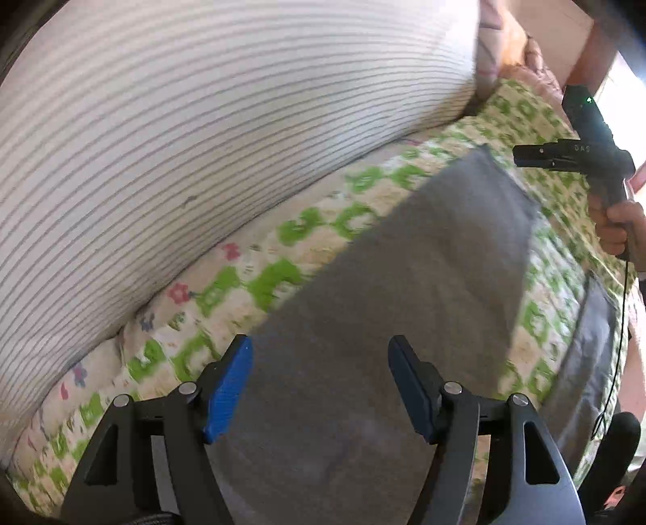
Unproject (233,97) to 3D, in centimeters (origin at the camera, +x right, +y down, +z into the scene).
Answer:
(-5.4, -10.6, 11.8)

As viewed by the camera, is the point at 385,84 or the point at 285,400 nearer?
the point at 285,400

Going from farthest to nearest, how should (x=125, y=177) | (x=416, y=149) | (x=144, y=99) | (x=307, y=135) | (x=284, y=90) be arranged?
(x=416, y=149) → (x=307, y=135) → (x=284, y=90) → (x=125, y=177) → (x=144, y=99)

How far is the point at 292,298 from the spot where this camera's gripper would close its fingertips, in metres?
0.03

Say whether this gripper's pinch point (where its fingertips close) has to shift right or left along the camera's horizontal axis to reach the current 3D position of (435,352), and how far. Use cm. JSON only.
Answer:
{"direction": "right", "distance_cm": 7.3}

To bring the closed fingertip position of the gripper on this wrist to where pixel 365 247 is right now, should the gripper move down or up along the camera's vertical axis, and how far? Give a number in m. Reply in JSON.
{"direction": "up", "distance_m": 0.049}

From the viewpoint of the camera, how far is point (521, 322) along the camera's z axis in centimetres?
16.3

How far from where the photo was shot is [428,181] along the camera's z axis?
20.2 cm

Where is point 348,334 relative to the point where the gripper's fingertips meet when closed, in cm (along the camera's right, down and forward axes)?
(1.6, 0.2, 0.4)

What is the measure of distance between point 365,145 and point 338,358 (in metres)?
0.23

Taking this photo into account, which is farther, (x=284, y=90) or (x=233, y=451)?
(x=284, y=90)

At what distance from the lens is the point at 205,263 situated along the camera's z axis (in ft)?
0.65

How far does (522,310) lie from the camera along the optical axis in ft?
0.55

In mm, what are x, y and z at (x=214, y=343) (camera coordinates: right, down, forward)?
(-63, 44, 132)

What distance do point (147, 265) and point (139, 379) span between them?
8.3 centimetres

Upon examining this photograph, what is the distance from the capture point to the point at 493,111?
0.30 m

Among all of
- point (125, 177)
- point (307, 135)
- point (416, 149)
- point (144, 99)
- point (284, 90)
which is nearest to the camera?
point (144, 99)

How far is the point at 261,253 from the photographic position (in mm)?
163

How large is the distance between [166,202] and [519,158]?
377 mm

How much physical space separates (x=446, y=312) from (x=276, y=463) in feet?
0.47

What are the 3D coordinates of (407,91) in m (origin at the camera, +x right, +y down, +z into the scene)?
(0.102, -0.210, 0.223)

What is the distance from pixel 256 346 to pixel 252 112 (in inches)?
5.81

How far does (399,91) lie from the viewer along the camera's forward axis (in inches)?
8.45

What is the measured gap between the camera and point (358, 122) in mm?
215

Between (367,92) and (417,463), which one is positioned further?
(367,92)

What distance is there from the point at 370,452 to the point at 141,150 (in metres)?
0.21

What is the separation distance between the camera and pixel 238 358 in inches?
3.60
